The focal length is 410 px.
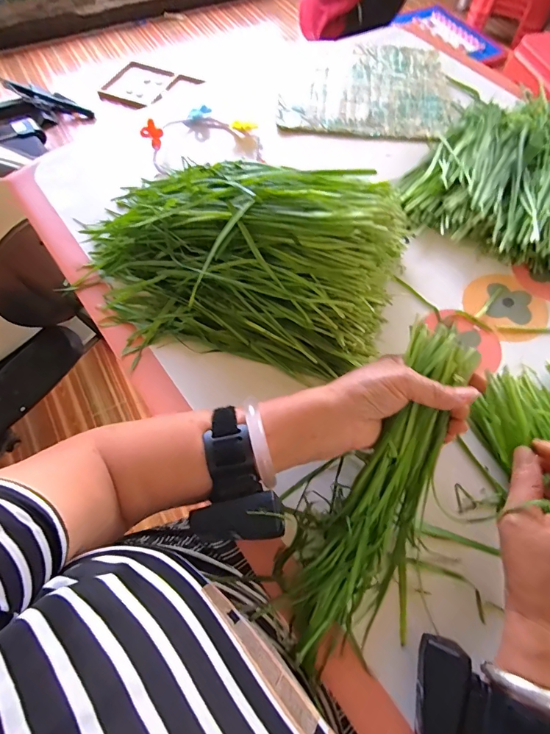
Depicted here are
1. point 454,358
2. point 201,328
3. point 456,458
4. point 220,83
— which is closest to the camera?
point 454,358

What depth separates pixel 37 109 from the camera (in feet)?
5.68

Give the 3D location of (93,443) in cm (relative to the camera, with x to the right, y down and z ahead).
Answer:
(-13.5, 5.7, 30.5)

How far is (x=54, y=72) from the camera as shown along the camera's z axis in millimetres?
2112

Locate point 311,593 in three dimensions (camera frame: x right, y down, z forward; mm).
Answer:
(29, 180, 326)

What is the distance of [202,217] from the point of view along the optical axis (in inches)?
16.22

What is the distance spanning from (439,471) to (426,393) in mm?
110

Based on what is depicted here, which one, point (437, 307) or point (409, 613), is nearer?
point (409, 613)

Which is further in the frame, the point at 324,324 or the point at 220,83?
the point at 220,83

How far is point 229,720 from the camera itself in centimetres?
19.9

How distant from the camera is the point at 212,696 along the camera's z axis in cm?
20.3

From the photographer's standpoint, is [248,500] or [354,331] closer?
[248,500]

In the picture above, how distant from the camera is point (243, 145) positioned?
623 millimetres

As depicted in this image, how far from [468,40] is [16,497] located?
288.0cm

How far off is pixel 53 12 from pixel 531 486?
9.460 ft

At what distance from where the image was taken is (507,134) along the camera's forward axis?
1.796 feet

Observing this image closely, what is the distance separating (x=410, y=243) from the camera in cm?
52.0

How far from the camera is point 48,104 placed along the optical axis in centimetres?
175.9

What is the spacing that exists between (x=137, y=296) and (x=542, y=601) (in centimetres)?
45.5

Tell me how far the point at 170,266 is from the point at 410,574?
0.38m

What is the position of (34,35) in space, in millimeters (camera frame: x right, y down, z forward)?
(-1204, -1656, 2048)

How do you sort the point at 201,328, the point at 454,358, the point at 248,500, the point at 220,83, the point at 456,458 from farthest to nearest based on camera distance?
the point at 220,83 → the point at 201,328 → the point at 456,458 → the point at 454,358 → the point at 248,500

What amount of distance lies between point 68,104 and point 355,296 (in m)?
1.97
